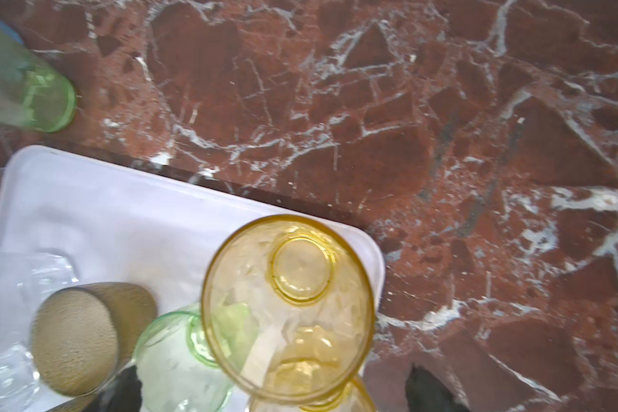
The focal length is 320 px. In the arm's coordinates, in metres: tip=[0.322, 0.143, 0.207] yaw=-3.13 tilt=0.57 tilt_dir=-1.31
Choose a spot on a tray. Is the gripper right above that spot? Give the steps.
Tray: at (140, 228)
Going straight down, the gripper lands at: (308, 281)
Gap right in the picture ≈ -0.164 m
Gap up in the picture ≈ 0.044 m
Picture right, in the arm's axes = (cos(yaw), sin(yaw)) = (cos(-3.13), sin(-3.13)) = (-1.000, -0.012)
Picture up, in the arm's axes = (-sin(yaw), cos(yaw)) = (0.012, -1.000)
Move = gap right · picture right + gap up · picture up = -0.164 · (-1.000, -0.012) + 0.044 · (0.012, -1.000) = (0.165, -0.042) m
New position = tip + move = (0.322, 0.143) + (0.165, -0.042) = (0.487, 0.101) m
Length of the move = √(0.165² + (-0.042)²) = 0.170 m
Lined up (within 0.02 m)? 0.170 ≥ 0.02, so no
